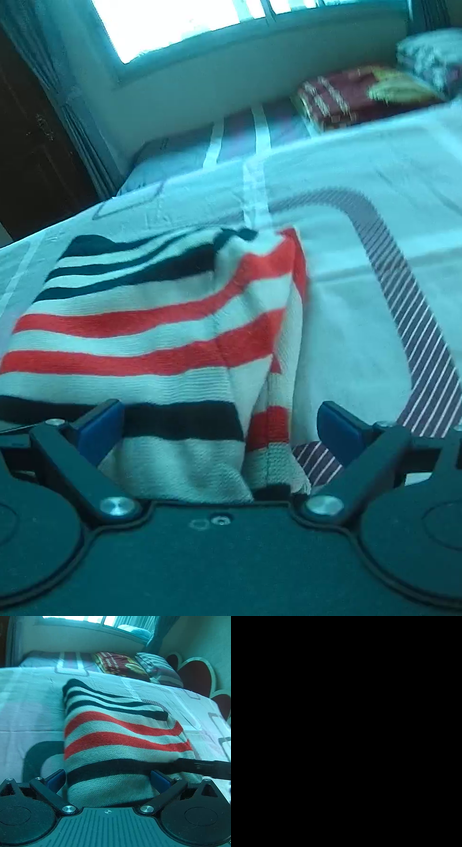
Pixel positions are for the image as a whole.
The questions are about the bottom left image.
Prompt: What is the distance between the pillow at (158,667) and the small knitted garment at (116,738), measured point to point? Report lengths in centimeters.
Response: around 148.9 cm

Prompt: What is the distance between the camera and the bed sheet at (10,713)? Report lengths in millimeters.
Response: around 188 mm

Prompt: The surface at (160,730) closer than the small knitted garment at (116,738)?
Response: no

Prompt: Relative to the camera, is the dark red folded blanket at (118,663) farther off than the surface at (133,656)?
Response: no

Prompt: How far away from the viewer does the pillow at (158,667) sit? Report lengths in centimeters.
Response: around 134.2 cm

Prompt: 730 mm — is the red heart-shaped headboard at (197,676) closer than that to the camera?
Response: no

